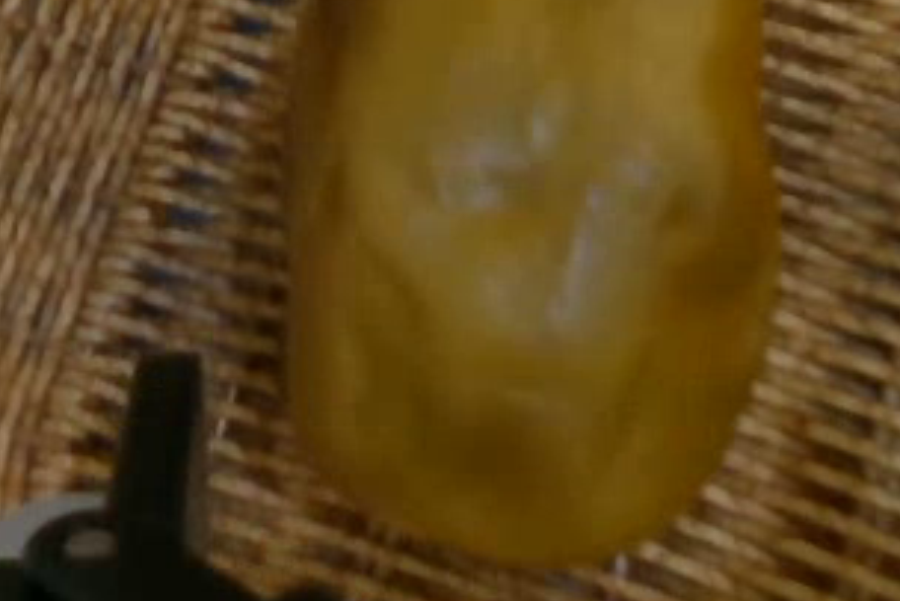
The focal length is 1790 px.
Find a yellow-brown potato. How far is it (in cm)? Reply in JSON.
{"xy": [534, 205], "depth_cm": 20.2}
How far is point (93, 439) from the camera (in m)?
0.256
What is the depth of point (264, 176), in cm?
26.6
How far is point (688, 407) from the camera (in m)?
0.204
